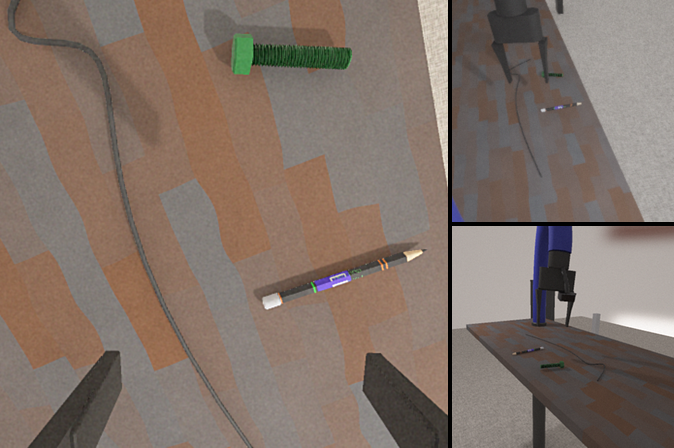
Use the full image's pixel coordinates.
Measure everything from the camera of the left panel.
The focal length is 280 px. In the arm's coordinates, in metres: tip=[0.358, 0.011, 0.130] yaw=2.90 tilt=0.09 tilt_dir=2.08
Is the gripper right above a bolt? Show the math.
Bolt: pixel (285, 55)
Where the gripper would land: (224, 273)
Error right in the picture ≈ 0.032 m
Error up in the picture ≈ 0.141 m
Picture right, in the arm's axes = (cos(yaw), sin(yaw)) = (cos(2.90), sin(2.90)) = (-0.971, 0.239)
Picture up, in the arm's axes = (-sin(yaw), cos(yaw)) = (-0.239, -0.971)
Move = error right × picture right + error up × picture up = 0.032 × (-0.971, 0.239) + 0.141 × (-0.239, -0.971) = (-0.065, -0.129) m
New position = tip + move = (0.358, 0.011) + (-0.065, -0.129) = (0.293, -0.118) m
Length of the move = √((-0.065)² + (-0.129)²) = 0.144 m
Lined up (within 0.02 m)? 0.144 ≥ 0.02, so no
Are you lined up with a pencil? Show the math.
Pencil: pixel (339, 278)
Where the gripper would land: (224, 273)
Error right in the picture ≈ 0.082 m
Error up in the picture ≈ -0.002 m
Picture right, in the arm's axes = (cos(yaw), sin(yaw)) = (cos(2.90), sin(2.90)) = (-0.971, 0.239)
Picture up, in the arm's axes = (-sin(yaw), cos(yaw)) = (-0.239, -0.971)
Move = error right × picture right + error up × picture up = 0.082 × (-0.971, 0.239) + (-0.002) × (-0.239, -0.971) = (-0.079, 0.022) m
New position = tip + move = (0.358, 0.011) + (-0.079, 0.022) = (0.279, 0.033) m
Length of the move = √((-0.079)² + 0.022²) = 0.082 m
Lined up (within 0.02 m)? 0.082 ≥ 0.02, so no
